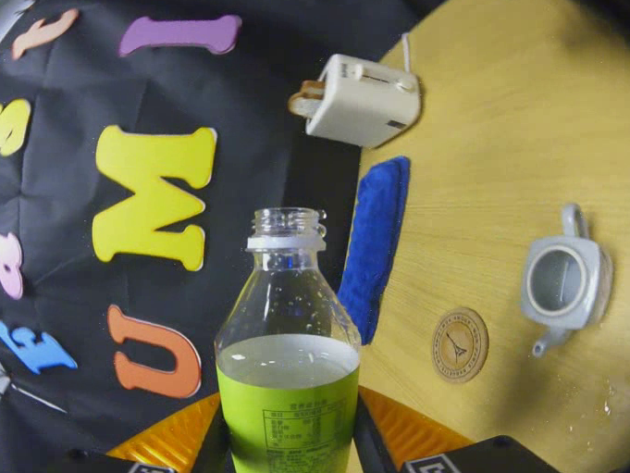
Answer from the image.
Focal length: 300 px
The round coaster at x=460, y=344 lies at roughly 31 cm from the camera.
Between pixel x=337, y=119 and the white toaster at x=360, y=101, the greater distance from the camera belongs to pixel x=337, y=119.
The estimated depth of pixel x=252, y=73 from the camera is 54 cm.
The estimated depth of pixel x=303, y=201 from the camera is 61 cm.
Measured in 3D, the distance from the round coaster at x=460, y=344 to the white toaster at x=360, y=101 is 40 cm.
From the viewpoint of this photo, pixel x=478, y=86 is 32 cm away.
